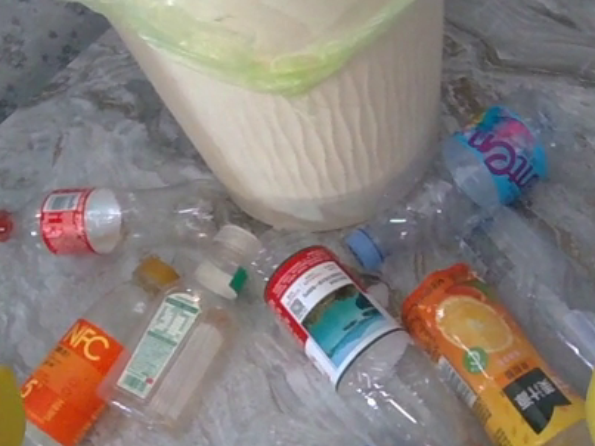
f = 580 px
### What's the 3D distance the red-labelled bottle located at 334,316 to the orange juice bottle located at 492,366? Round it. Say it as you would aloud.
ten centimetres

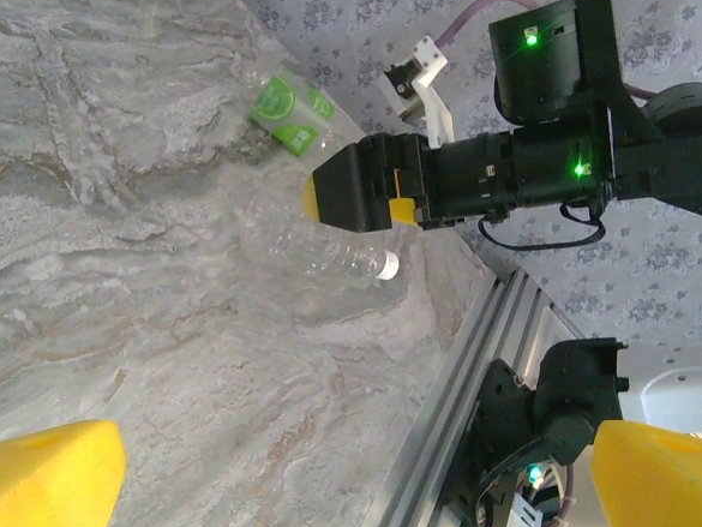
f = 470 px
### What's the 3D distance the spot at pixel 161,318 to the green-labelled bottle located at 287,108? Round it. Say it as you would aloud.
twenty-six centimetres

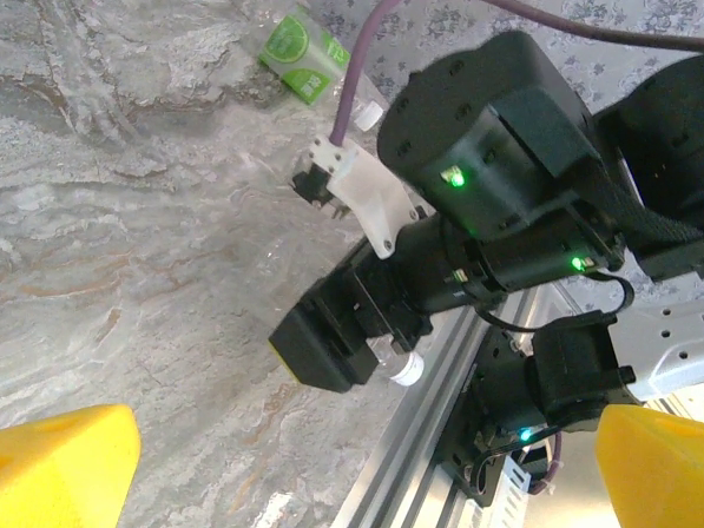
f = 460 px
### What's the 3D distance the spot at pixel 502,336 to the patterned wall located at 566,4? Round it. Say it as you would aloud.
forty centimetres

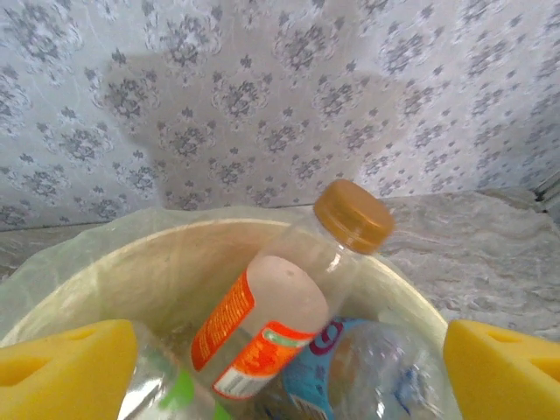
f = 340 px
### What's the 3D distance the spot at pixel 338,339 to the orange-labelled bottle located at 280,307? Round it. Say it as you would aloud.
five centimetres

